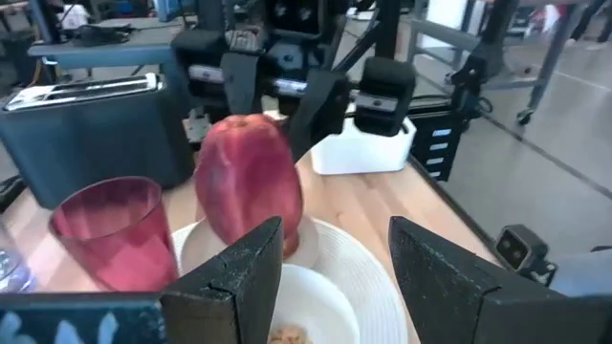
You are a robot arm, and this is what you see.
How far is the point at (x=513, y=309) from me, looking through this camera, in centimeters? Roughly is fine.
5
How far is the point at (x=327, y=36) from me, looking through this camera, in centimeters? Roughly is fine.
23
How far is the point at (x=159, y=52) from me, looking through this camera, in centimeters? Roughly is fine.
91
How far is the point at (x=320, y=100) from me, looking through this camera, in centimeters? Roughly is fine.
21
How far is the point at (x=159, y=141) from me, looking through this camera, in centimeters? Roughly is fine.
50
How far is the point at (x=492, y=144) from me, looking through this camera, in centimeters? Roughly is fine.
244
